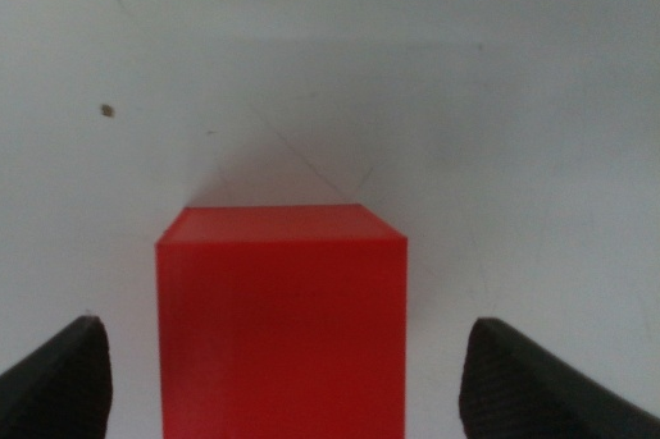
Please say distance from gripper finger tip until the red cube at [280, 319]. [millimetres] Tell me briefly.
The Euclidean distance from the gripper fingertips to the red cube at [280, 319] is 9 millimetres.
